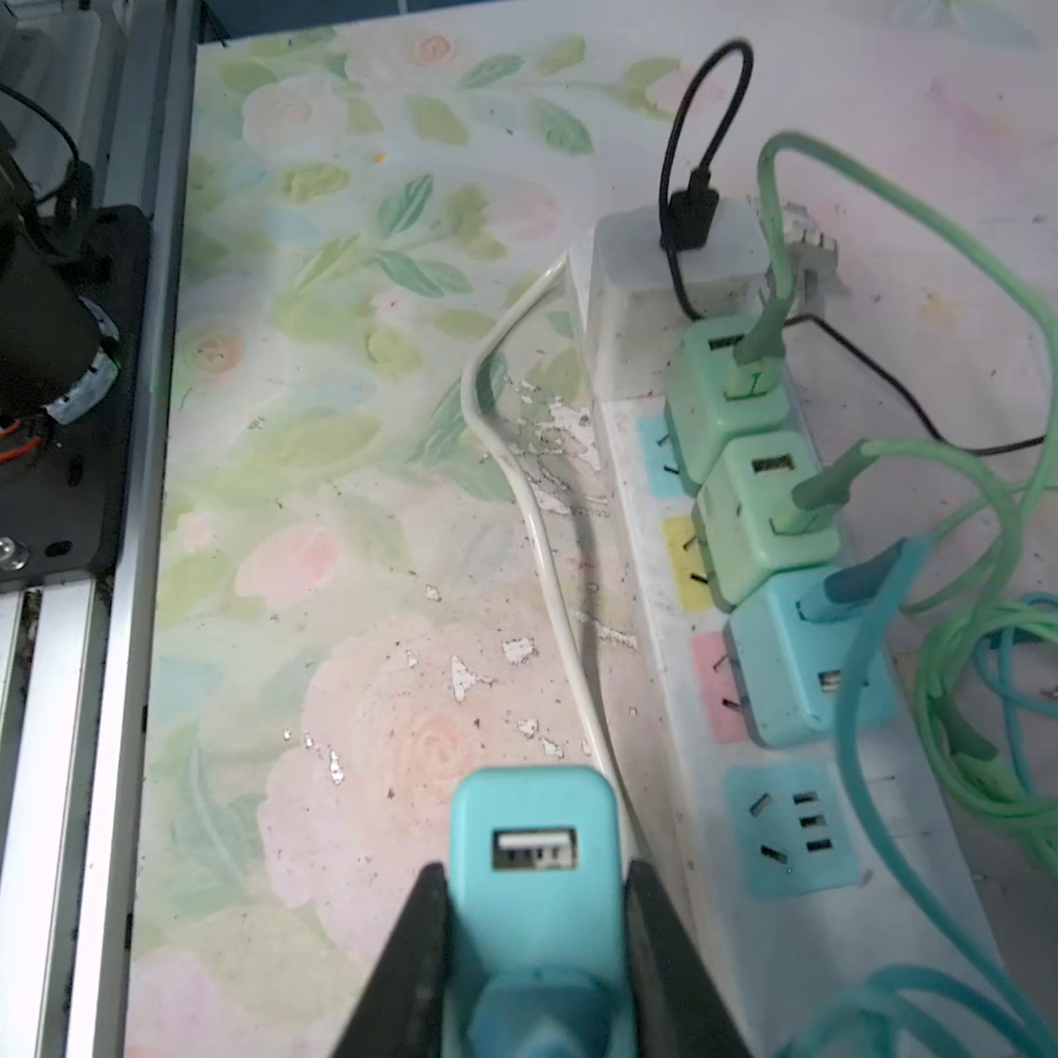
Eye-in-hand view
<question>What is the position of the free blue socket expressed in the camera frame? Axes: x right, y down, z forward. Answer in centimeters.</question>
<answer>(7.9, 7.8, 18.0)</answer>
<question>Give the 3D coordinates of the white lead relative to the camera origin, in centimeters, with the axis convention x right, y down, z forward.</question>
<answer>(0.3, -0.1, 24.8)</answer>
<question>What is the camera-relative position of the plugged blue charger, in centimeters, with the axes x right, y down, z forward?</question>
<answer>(6.9, 2.6, 15.5)</answer>
